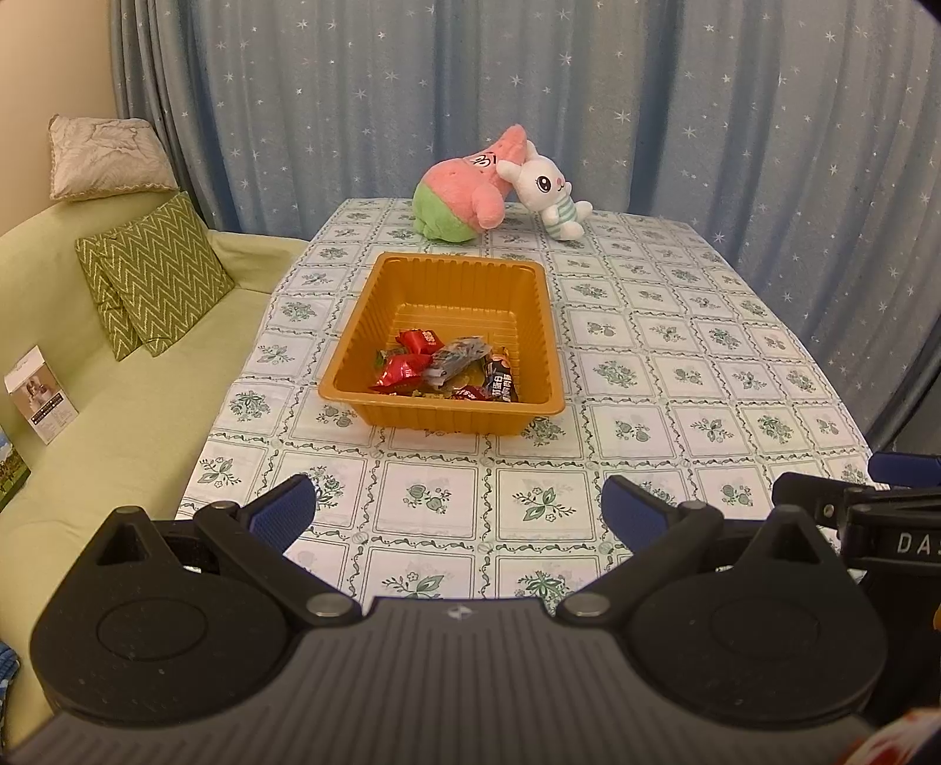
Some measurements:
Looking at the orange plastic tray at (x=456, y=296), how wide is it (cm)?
21.1 centimetres

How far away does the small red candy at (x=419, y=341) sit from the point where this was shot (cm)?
I'd estimate 47.0 centimetres.

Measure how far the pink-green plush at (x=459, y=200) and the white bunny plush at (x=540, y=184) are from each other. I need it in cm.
About 14.4 centimetres.

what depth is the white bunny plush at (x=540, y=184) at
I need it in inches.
26.6 inches from the camera.

